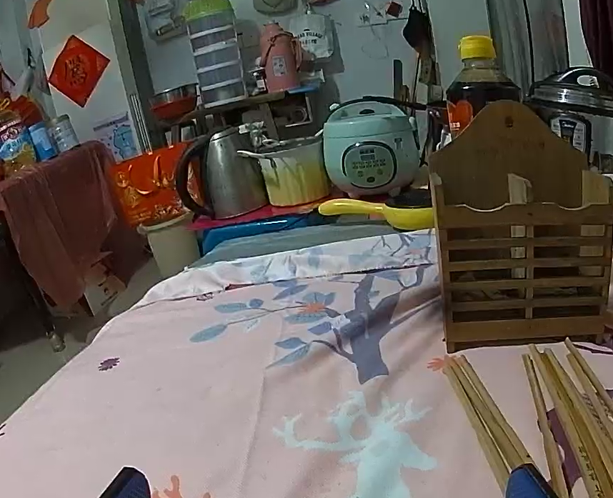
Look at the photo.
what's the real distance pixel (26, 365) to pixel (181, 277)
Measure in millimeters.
1513
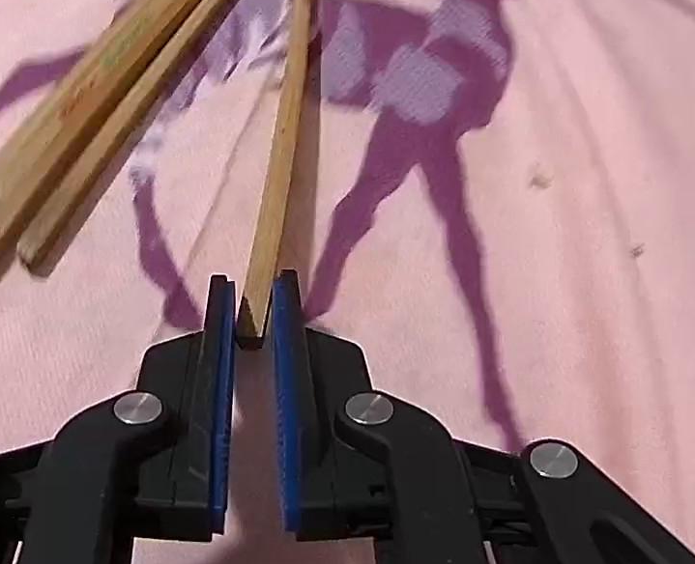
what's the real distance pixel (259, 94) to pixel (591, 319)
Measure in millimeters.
112
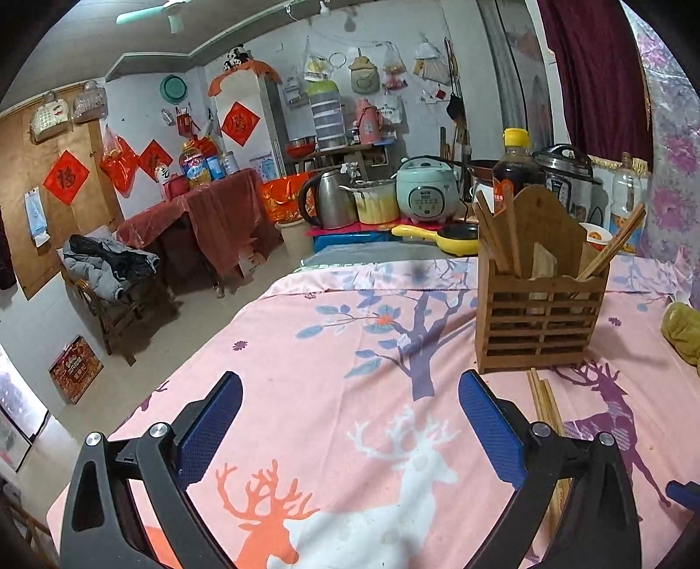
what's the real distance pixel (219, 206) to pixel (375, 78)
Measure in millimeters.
1649
